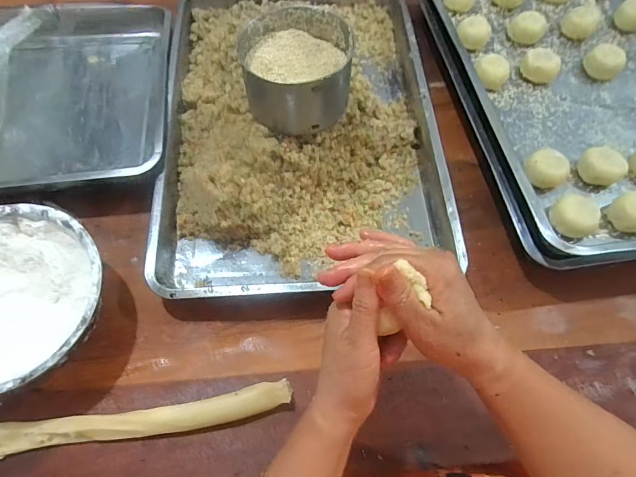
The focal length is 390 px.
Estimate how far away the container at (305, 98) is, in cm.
49.5
